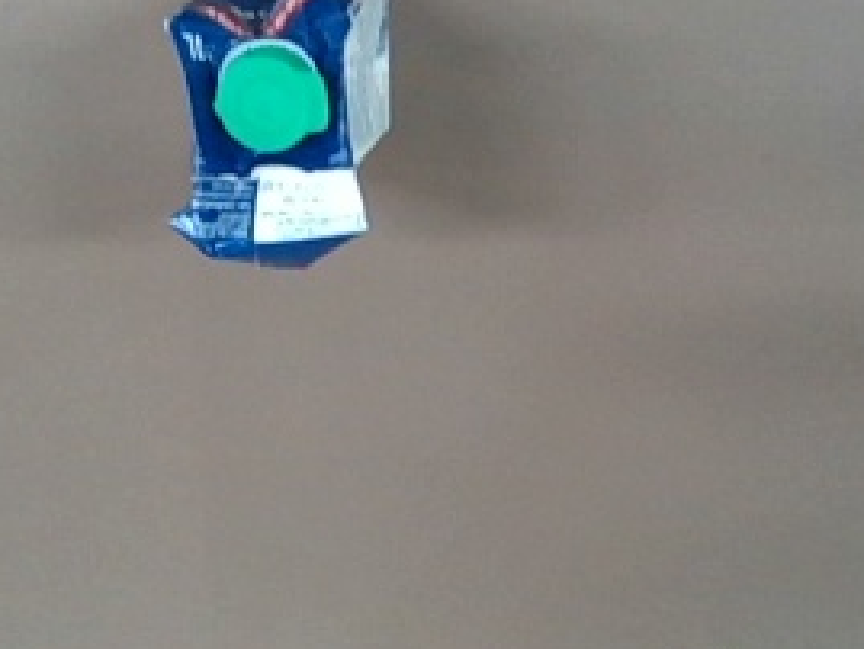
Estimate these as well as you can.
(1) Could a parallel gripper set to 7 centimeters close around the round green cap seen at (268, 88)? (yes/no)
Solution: Yes
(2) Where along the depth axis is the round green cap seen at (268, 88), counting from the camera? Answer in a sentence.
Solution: The estimated depth of the round green cap seen at (268, 88) from the camera is 38.3 centimeters.
